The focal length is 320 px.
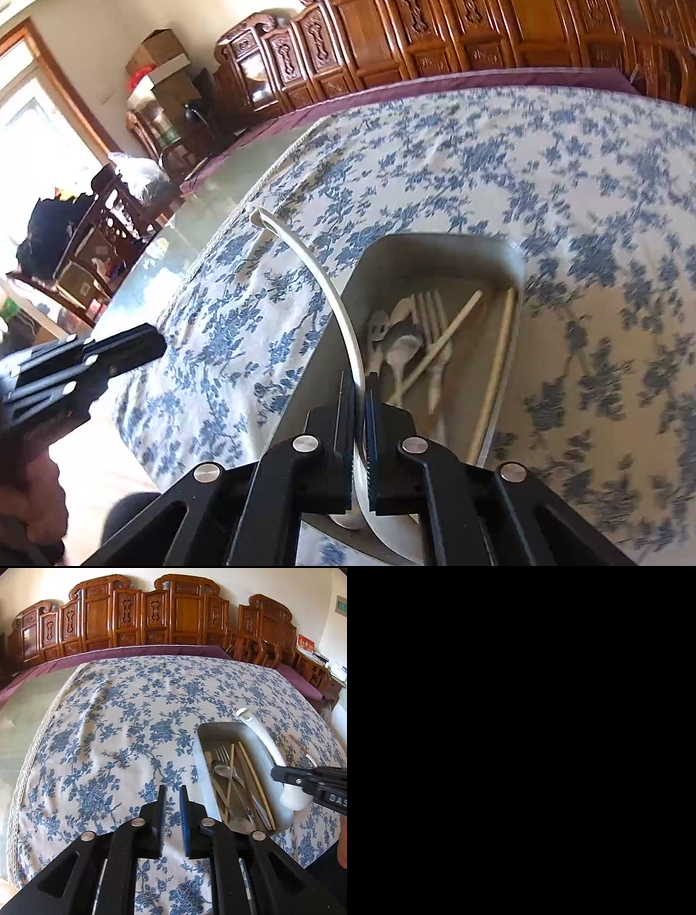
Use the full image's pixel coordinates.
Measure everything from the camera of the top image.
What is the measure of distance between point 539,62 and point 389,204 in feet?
3.442

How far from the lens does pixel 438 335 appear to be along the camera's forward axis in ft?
0.729

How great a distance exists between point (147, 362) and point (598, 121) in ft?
1.965

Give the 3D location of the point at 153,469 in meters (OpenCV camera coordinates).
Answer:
(-0.224, 0.205, 0.259)

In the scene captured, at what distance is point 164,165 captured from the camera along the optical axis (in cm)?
147.1

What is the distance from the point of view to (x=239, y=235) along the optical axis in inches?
19.12

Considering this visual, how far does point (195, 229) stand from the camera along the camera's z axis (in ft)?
2.038

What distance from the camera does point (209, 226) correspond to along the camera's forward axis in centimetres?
58.6

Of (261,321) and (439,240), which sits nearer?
(439,240)

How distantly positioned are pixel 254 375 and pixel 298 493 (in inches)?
9.38

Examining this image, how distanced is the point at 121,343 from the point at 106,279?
51.25 inches

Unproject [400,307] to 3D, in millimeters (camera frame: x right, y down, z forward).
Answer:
(42, 20, 252)

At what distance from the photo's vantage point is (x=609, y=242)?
208mm

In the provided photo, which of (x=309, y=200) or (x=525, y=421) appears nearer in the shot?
(x=525, y=421)

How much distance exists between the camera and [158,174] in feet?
5.097

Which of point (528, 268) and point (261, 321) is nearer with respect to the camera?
point (528, 268)

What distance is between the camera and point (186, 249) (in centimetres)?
57.4
